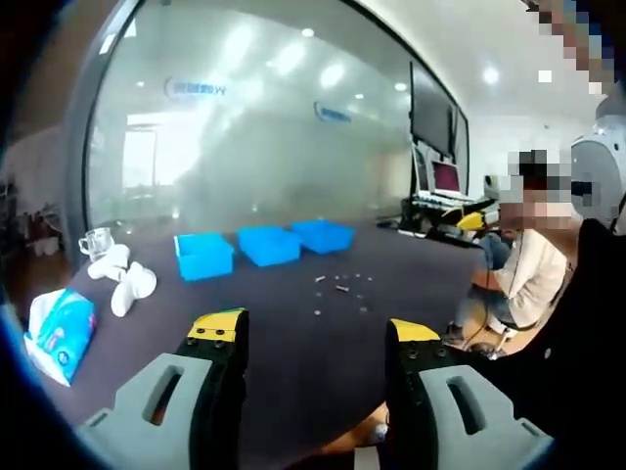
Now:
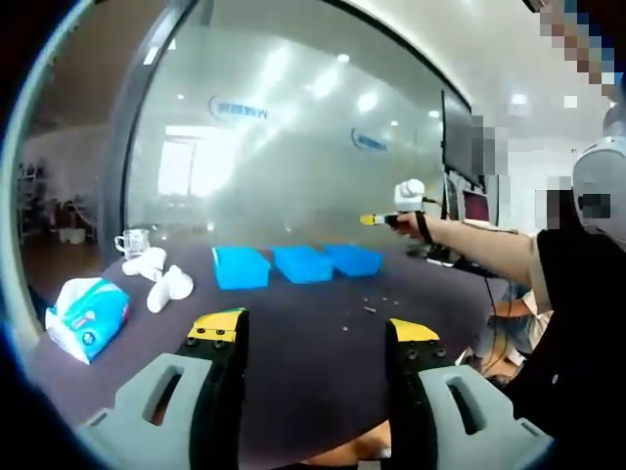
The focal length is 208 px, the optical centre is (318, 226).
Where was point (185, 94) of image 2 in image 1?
[144, 80]
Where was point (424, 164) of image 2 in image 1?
[391, 134]
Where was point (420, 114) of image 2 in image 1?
[386, 86]
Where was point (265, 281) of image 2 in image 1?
[230, 267]
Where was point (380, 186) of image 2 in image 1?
[347, 159]
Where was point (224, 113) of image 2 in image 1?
[180, 93]
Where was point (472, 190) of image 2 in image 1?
[442, 160]
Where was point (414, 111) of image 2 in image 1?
[380, 83]
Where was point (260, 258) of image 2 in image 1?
[224, 242]
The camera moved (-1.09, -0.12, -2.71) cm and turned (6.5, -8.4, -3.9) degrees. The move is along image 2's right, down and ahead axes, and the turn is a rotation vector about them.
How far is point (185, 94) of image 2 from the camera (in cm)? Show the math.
Same point in image 1: (144, 80)
Lens distortion: too large to triangulate
Depth by eye ≈ 52.5 cm
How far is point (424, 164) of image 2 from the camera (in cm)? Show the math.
Same point in image 1: (391, 134)
Lens distortion: too large to triangulate
Depth by eye ≈ 121.8 cm
